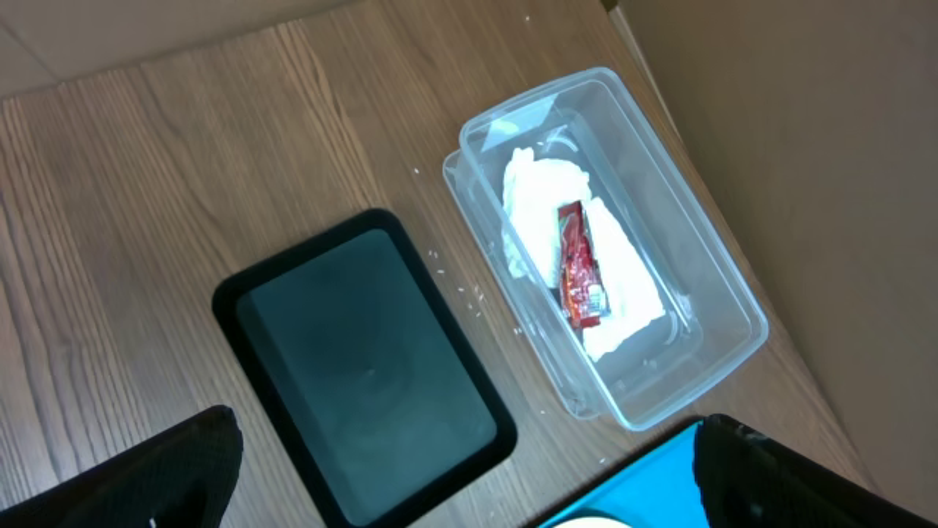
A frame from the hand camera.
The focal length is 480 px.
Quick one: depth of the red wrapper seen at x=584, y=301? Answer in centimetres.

The red wrapper seen at x=584, y=301 sits about 49.8 centimetres away.

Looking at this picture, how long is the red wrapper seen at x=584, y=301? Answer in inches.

It measures roughly 5.0 inches.

